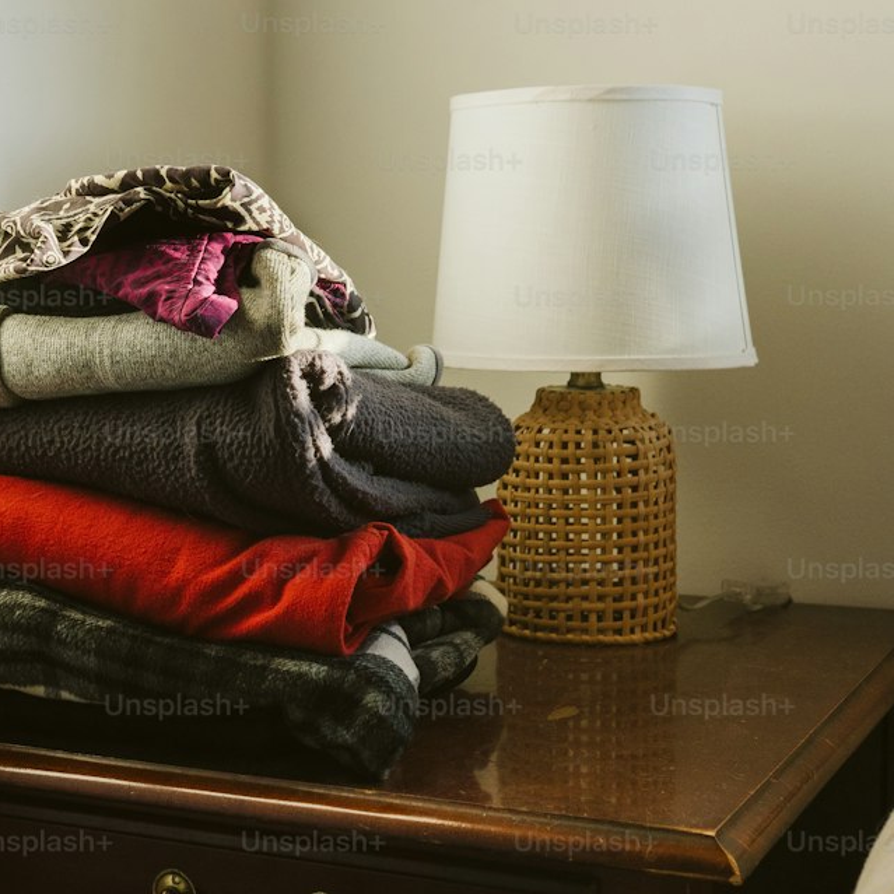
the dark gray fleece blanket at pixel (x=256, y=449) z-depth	5.0 feet
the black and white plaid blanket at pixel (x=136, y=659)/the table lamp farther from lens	the table lamp
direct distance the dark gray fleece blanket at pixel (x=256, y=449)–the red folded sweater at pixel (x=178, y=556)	0.3 feet
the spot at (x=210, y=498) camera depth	5.1 feet
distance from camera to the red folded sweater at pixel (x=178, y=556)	5.1 feet
